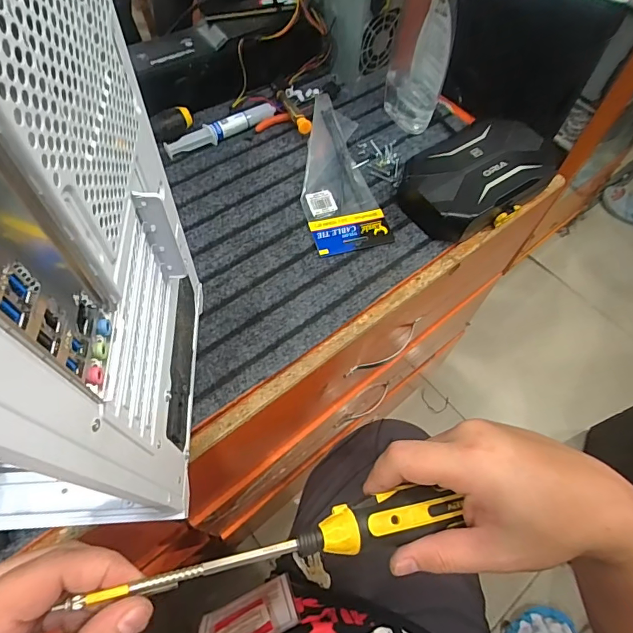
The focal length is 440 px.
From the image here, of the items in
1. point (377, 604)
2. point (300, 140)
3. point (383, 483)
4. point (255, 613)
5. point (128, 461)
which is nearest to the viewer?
point (128, 461)

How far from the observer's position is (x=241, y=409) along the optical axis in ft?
1.315

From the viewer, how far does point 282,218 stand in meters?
0.513

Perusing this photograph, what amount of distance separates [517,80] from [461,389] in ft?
2.748

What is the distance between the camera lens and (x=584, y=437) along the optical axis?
118.4cm

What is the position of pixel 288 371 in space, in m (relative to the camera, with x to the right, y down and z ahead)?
(-0.027, 0.053, 0.421)

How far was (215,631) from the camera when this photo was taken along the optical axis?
403 mm

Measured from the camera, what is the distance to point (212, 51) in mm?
541

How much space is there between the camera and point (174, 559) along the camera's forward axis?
750 millimetres

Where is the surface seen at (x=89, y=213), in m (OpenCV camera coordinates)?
(-0.090, -0.041, 0.173)

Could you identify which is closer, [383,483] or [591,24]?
[383,483]

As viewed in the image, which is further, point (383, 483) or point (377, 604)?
point (377, 604)

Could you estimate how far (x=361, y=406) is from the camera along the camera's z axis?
74.3cm

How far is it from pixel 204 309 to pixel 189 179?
0.628 feet

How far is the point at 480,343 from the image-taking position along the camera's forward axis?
5.088ft

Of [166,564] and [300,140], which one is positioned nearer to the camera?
[300,140]

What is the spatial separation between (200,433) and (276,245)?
0.219 meters

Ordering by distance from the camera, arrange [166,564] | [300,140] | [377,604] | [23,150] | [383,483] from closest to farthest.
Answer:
[23,150], [383,483], [377,604], [300,140], [166,564]

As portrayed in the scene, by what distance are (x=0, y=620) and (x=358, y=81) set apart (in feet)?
2.227

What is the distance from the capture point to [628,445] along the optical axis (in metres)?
1.034

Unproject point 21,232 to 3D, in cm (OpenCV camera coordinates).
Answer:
(-8.6, -2.5, 12.8)

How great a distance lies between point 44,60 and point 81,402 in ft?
0.386

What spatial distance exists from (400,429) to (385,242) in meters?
0.275
